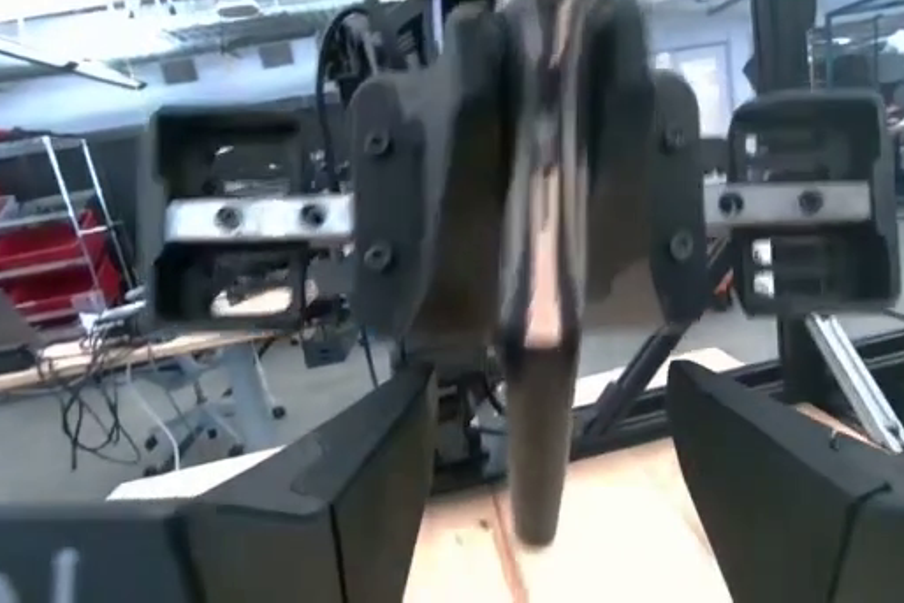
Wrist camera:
Estimate the sideways and vertical offset of the brush @ (x=537, y=338) from the gripper's line of sight.
=> Left by 5 mm, up by 17 mm
